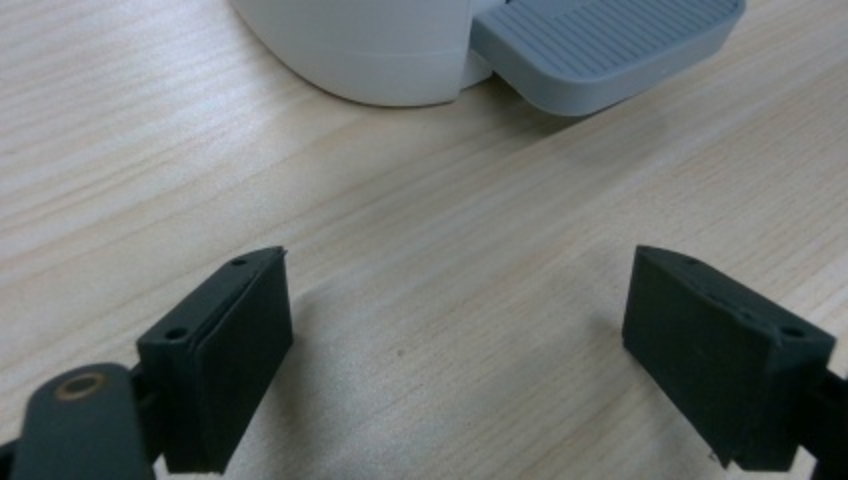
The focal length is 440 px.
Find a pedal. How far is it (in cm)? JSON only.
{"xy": [601, 47], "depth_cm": 11.0}
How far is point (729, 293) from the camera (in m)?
0.070
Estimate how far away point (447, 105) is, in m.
0.145
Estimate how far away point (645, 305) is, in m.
0.085
